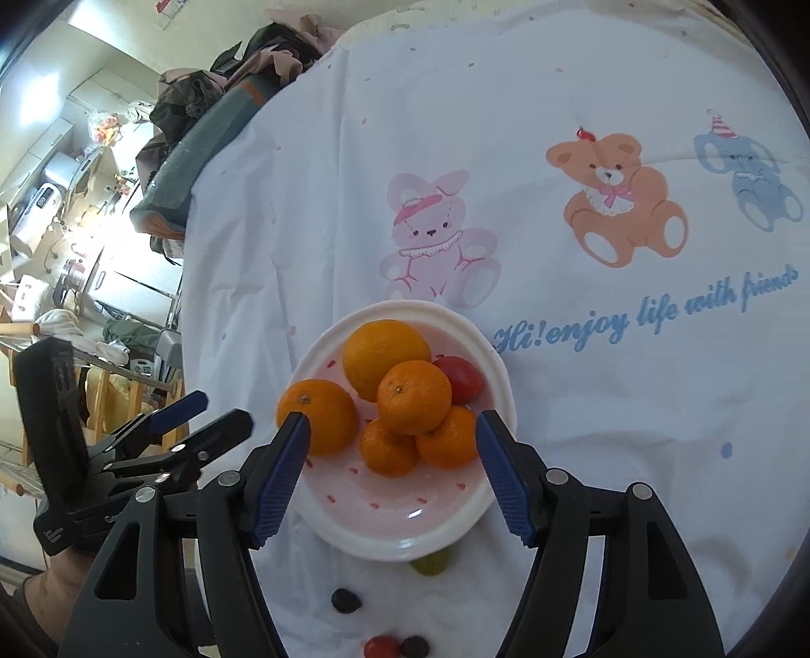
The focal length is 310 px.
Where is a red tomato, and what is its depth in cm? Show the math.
Location: (465, 380)
Opposite edges: (450, 356), (471, 400)
Size in pixels = √((471 - 450)² + (400 - 356)²) = 49 px
Physical size ≈ 3.2 cm
Depth = focal length × physical size / size in pixels = 310 × 3.2 / 49 = 20.2 cm
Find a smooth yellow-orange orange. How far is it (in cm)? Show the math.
Location: (330, 410)
Opposite edges: (288, 388), (350, 442)
Size in pixels = √((350 - 288)² + (442 - 388)²) = 82 px
Physical size ≈ 6.4 cm
Depth = focal length × physical size / size in pixels = 310 × 6.4 / 82 = 24.2 cm
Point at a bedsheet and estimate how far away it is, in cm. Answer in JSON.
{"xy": [617, 170], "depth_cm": 17.6}
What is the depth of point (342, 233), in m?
0.316
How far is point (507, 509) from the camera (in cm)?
7.9
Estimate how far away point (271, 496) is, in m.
0.076
